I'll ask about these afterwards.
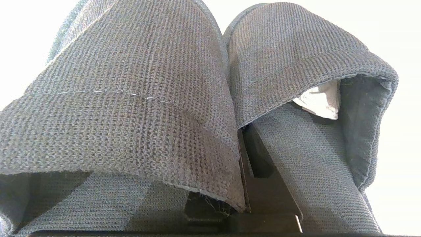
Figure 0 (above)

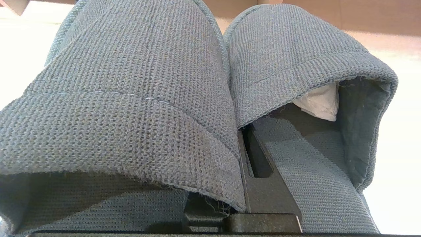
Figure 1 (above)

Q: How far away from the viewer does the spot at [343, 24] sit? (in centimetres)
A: 77.5
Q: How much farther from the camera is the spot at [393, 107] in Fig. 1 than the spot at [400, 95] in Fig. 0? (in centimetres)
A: 22.7
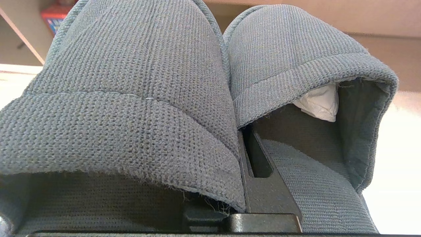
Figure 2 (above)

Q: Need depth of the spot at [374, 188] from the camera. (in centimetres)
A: 70.4
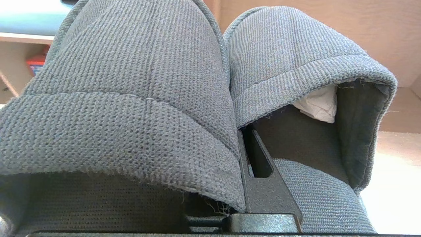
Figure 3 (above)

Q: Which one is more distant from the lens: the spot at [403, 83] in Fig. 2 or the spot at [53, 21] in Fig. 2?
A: spot at [403, 83] in Fig. 2
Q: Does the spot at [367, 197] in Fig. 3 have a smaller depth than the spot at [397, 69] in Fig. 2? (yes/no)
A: Yes.
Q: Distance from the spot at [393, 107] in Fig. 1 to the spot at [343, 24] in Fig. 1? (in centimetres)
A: 34.1
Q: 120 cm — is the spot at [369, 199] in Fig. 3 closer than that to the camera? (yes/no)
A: Yes.
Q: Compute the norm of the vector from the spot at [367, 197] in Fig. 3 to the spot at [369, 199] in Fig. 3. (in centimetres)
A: 0.8
